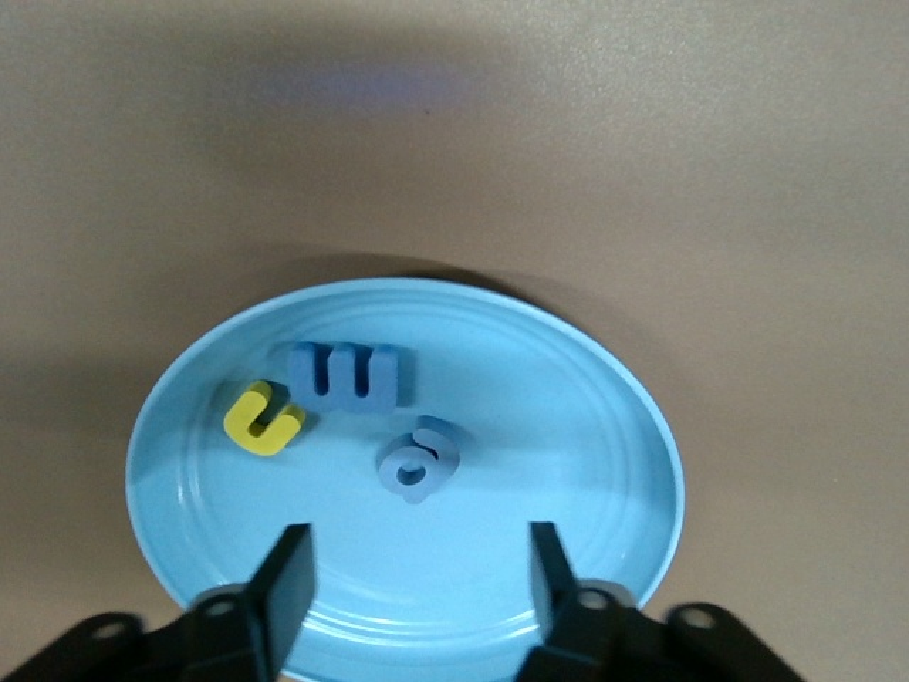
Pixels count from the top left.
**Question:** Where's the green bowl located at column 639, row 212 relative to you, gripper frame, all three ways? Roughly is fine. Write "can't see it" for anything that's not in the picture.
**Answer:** can't see it

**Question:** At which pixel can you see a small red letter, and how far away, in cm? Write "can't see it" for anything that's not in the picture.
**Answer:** can't see it

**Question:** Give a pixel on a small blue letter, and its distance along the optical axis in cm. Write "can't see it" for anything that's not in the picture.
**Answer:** column 418, row 463, 21 cm

